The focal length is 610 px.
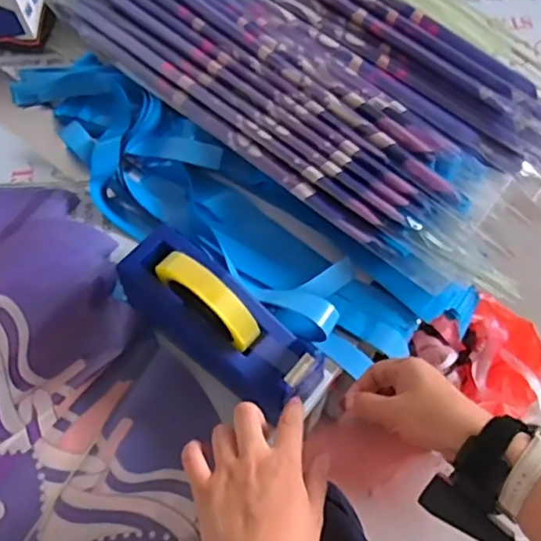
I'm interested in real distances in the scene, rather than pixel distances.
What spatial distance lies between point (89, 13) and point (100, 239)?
30.8cm

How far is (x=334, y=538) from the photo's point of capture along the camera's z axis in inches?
18.62

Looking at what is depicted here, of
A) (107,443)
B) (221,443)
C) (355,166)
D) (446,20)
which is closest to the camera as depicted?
(221,443)

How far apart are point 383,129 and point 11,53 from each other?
49.9cm

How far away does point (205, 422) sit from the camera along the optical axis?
598 mm

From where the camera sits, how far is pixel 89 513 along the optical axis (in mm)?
562

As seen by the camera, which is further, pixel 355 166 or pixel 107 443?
pixel 355 166

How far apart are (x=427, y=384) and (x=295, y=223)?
0.286 meters

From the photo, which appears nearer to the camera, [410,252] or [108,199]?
[410,252]

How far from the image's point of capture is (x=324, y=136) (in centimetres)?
67.1

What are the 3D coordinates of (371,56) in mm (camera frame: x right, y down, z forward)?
(128, -270, 761)

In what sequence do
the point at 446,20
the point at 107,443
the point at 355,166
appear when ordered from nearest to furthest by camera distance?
the point at 107,443 → the point at 355,166 → the point at 446,20

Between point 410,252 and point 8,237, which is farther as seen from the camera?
point 8,237

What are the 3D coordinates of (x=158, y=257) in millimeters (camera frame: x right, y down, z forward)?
(-101, -12, 571)

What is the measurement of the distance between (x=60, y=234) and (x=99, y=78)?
0.201 metres

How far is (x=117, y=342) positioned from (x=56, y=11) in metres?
0.451

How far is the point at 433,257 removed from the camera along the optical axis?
0.628 m

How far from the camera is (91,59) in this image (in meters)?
0.789

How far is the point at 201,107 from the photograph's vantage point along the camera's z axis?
70.7 centimetres

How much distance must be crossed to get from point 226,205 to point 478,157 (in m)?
0.297

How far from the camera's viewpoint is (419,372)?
479 millimetres

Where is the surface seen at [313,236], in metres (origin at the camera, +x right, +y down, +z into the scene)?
(0.049, -0.038, 0.684)

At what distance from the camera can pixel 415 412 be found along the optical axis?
452 millimetres
